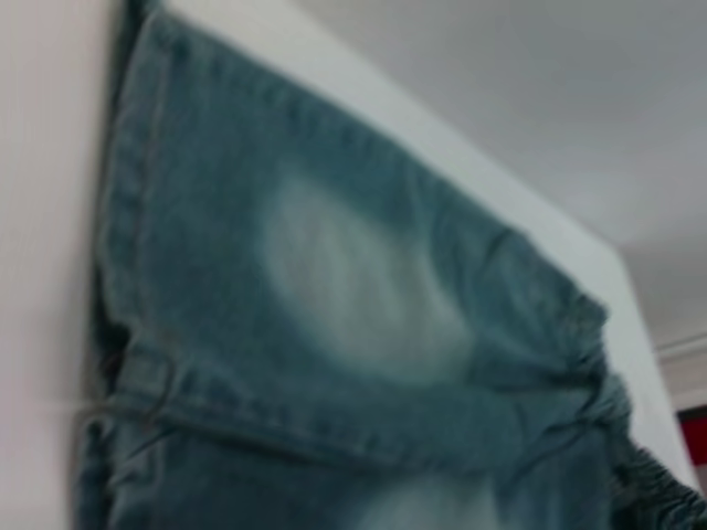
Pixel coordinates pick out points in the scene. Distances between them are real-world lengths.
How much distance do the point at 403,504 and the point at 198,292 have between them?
141mm

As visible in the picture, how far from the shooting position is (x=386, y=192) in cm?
40.4

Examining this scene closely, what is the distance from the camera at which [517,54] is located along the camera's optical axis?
1.566 feet

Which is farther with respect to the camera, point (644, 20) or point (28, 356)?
point (644, 20)

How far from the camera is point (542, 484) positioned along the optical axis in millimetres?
435

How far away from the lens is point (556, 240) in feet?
2.22

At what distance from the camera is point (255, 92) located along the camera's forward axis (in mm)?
335

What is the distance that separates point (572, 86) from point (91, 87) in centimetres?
38.5

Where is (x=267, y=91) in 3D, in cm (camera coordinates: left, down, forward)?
(4.0, -9.0, 34.4)

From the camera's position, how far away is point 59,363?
21.2cm

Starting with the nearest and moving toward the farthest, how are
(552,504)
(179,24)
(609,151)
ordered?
1. (179,24)
2. (552,504)
3. (609,151)

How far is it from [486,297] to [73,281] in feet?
1.01

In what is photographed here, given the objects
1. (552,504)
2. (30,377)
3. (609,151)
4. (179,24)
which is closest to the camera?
(30,377)

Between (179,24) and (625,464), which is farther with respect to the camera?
(625,464)

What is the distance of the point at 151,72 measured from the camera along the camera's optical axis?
0.936ft

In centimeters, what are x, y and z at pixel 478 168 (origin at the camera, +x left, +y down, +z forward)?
(-11.2, -8.4, 57.1)

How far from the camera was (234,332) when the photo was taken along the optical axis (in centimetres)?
26.8

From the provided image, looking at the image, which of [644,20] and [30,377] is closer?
[30,377]

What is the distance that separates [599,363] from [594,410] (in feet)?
0.33

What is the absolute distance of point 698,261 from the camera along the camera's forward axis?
0.94 meters

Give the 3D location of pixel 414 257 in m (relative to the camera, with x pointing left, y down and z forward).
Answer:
(-0.042, -0.006, 0.407)

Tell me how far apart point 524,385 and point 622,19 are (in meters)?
0.26

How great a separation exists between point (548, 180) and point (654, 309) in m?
0.59
